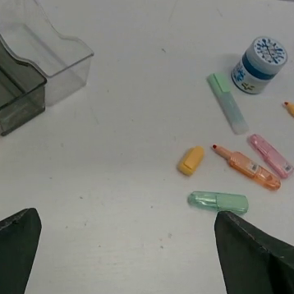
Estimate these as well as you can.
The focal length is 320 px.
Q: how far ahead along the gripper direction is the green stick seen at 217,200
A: Roughly 18 cm
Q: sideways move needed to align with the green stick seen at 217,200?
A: 11 cm to the right
